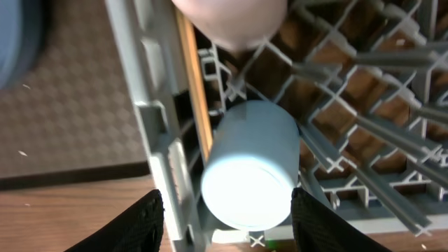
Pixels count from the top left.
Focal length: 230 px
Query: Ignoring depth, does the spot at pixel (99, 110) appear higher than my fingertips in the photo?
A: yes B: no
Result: A
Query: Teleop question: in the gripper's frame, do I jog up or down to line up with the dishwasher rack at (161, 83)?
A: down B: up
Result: B
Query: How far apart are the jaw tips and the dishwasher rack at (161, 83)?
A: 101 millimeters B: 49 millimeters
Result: A
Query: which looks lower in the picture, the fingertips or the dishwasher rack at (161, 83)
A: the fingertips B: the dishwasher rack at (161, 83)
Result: A
